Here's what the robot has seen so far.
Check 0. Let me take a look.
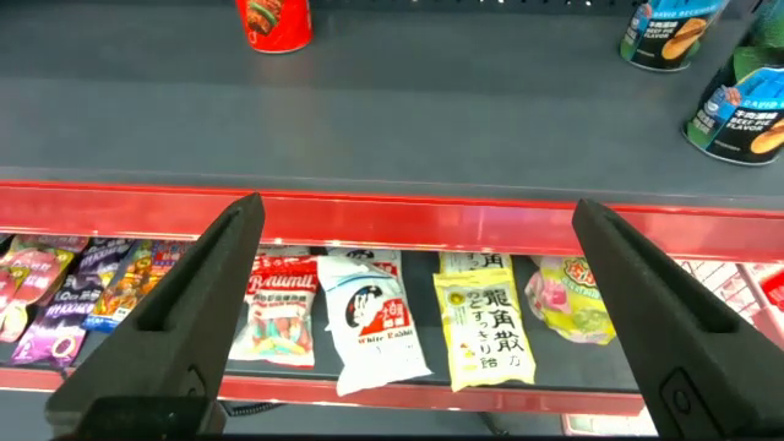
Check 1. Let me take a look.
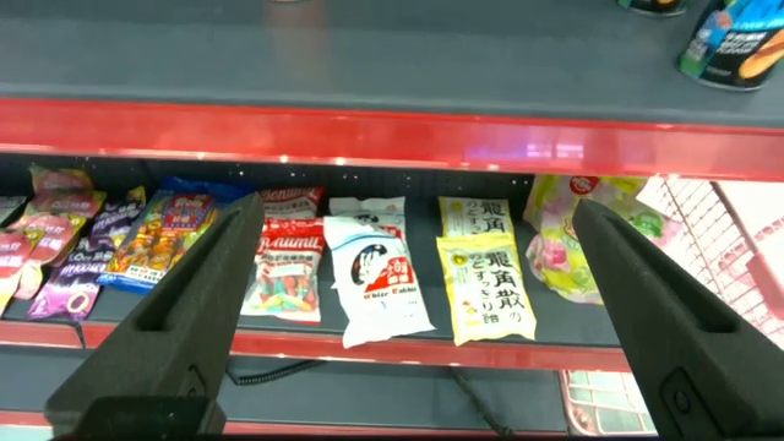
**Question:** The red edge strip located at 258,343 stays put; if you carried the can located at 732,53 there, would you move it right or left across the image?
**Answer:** Left

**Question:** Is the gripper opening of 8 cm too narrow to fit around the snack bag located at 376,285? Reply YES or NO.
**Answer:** YES

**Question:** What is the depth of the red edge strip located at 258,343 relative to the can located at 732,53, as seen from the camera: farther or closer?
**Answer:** Farther

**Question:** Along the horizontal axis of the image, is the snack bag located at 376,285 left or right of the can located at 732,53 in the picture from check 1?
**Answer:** Left

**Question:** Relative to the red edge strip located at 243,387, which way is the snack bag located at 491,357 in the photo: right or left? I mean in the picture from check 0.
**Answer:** Right

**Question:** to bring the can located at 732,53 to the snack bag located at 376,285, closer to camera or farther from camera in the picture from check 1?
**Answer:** Farther

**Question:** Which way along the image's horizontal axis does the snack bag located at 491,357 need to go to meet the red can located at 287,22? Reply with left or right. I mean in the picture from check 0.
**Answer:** Left

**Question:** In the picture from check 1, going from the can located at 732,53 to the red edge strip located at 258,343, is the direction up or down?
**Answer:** Down

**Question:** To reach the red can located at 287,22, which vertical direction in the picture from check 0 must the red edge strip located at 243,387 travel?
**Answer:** Up

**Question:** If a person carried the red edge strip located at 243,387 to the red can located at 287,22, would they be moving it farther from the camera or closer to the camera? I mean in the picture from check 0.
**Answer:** Closer

